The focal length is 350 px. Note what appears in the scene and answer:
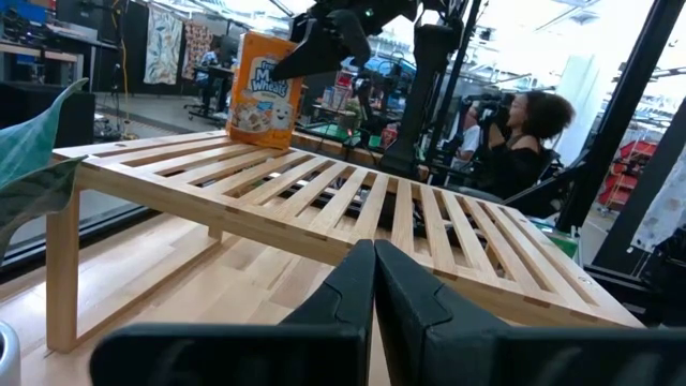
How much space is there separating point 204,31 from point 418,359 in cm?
534.0

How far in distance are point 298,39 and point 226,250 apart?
0.304 metres

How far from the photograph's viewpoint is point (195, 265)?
0.449 m

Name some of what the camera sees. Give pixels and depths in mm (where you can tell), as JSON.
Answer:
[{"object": "orange cereal box", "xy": [263, 88], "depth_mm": 374}, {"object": "person", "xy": [519, 139]}]

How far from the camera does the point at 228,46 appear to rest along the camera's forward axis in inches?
181.38

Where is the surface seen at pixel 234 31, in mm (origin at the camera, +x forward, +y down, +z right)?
(4621, -2201, -1490)

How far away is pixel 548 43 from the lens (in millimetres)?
4226

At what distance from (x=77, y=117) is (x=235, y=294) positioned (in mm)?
3242

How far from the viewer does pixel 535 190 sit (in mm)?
699

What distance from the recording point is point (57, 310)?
273mm

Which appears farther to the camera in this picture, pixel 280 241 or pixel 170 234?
pixel 170 234

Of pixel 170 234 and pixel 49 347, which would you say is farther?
pixel 170 234

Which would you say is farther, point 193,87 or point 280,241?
point 193,87

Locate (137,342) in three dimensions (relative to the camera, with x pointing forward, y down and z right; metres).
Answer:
(0.034, 0.015, -0.021)

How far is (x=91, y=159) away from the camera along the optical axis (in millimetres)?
242

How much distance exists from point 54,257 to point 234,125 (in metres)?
0.203

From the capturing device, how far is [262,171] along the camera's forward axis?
0.315m

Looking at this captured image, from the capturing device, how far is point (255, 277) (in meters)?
0.453
